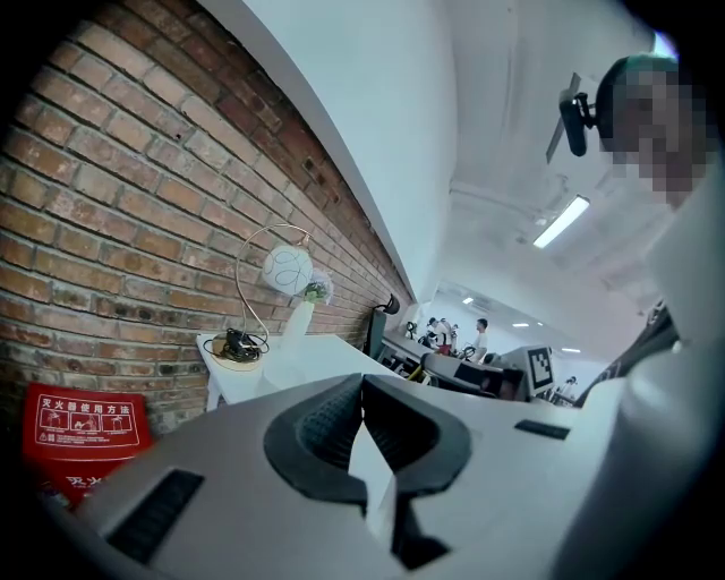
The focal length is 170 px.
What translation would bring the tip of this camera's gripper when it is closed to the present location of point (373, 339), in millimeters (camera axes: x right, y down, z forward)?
(79, 363, 1293)

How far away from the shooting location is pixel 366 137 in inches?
17.81

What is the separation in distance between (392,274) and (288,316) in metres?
1.191

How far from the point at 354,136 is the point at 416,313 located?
3295 millimetres

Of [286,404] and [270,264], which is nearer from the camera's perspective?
[286,404]

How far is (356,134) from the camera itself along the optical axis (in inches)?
16.30

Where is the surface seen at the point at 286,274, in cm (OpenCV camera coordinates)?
(-18.4, -3.6, 39.0)

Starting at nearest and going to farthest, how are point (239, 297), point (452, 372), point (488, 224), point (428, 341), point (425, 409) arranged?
point (425, 409)
point (452, 372)
point (239, 297)
point (488, 224)
point (428, 341)

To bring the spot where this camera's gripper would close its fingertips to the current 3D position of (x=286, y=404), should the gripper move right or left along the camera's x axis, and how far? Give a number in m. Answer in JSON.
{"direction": "left", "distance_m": 0.043}

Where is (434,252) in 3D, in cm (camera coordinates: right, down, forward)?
(113.2, -59.8, 255.9)

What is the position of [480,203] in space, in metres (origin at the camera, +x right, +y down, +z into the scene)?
(1.590, -1.168, 1.898)

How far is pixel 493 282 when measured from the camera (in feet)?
9.727

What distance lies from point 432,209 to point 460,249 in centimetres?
224.9

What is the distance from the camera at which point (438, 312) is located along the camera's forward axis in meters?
4.555

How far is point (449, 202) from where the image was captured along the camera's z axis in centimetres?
232.2

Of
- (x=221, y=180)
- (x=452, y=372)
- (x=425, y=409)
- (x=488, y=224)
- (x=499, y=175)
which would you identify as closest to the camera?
(x=425, y=409)

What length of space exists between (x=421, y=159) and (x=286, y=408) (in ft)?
4.094

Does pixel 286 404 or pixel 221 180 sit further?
pixel 221 180

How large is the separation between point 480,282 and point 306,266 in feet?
12.123

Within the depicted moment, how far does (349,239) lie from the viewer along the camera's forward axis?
2.852 feet

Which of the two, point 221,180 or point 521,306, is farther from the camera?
point 521,306

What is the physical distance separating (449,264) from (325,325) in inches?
128.92

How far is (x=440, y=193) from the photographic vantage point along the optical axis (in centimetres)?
158.7

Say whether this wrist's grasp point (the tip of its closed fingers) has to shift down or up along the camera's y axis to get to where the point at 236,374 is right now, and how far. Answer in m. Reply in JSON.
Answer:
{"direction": "down", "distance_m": 0.162}

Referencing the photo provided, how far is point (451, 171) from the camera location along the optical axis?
1.747m

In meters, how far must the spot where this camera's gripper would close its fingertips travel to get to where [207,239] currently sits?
0.498

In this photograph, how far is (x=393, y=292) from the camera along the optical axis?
78.20 inches
